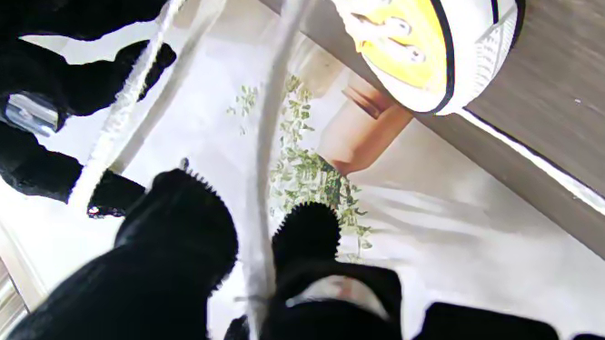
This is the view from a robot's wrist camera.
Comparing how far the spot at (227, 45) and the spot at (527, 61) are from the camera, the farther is the spot at (227, 45).
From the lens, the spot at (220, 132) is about 67.6 cm away.
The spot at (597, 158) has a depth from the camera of 25.5 cm.
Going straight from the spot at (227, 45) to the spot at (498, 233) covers 44.5 cm.
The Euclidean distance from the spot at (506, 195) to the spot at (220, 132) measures 37.4 cm.
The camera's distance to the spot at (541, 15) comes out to 19.3 cm.
